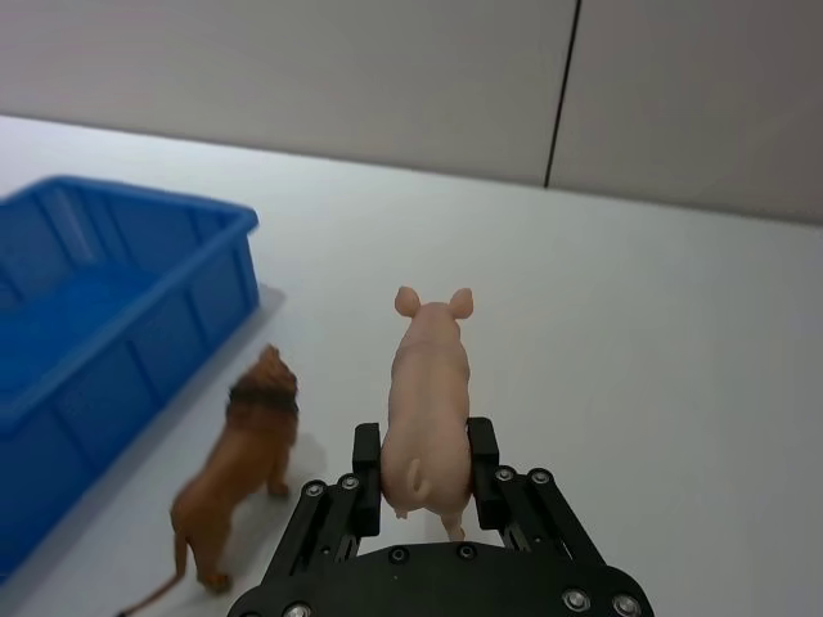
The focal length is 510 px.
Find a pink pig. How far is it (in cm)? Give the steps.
Pixel: (425, 456)
Endpoints: (389, 413), (469, 414)
Size in the image = √((469 - 389)² + (414 - 413)²) = 80 px
Physical size ≈ 2.6 cm
Depth = focal length × physical size / size in the image = 510 × 2.6 / 80 = 16.6 cm
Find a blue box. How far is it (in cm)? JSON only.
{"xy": [126, 282], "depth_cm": 38.4}
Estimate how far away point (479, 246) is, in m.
0.43
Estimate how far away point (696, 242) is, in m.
0.44
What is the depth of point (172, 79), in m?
0.57
